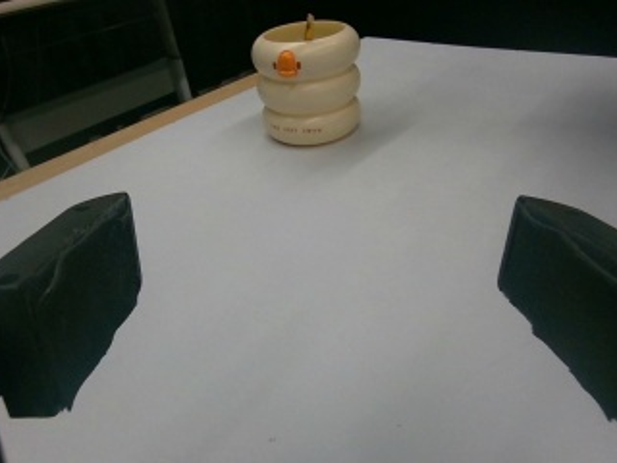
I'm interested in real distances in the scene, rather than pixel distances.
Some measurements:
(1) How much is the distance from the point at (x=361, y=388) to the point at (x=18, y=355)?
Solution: 6.9 inches
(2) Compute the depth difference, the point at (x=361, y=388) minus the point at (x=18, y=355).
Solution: 5.8 inches
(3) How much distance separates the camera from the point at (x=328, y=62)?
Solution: 14.7 inches
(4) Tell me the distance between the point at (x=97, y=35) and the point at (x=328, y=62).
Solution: 67.3 inches
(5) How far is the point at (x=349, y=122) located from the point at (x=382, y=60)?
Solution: 9.9 inches
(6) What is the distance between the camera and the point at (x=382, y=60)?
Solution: 24.4 inches
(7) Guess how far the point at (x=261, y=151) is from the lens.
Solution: 16.8 inches
